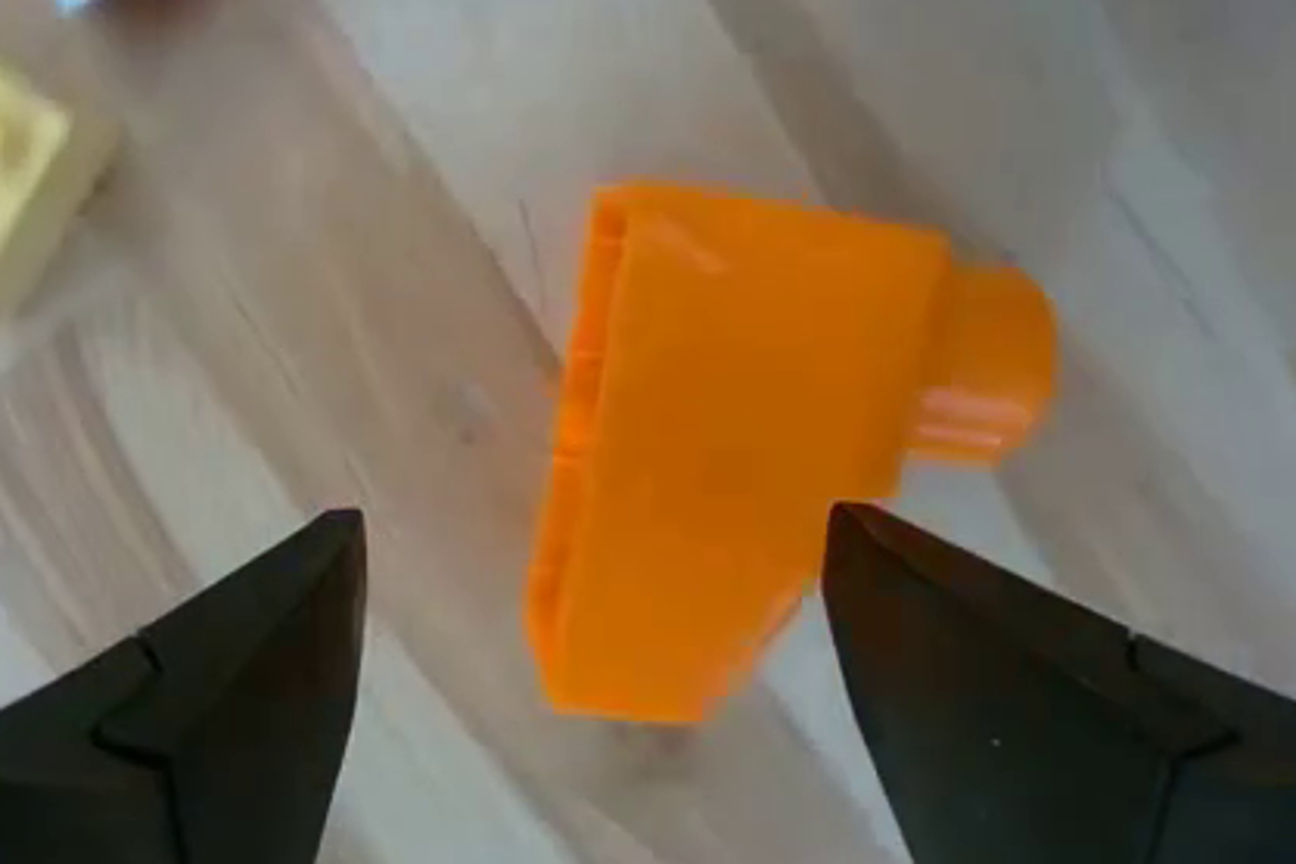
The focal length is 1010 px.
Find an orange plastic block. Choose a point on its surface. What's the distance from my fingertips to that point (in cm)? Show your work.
Where the fingertips would meet: pixel (605, 545), depth ≈ 11.0 cm
Orange plastic block: pixel (797, 355), depth ≈ 11.0 cm
Ahead = object depth − fingertip depth = 11.0 − 11.0 = 0.0 cm
Right of the fingertips ≈ 2.1 cm
Down from the fingertips ≈ -2.1 cm
Total distance = √(ahead² + right² + down²) = √(0.0² + 2.1² + (-2.1)²) = 3.0 cm
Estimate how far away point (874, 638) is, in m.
0.094
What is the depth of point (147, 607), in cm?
14.5
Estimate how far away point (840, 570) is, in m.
0.102
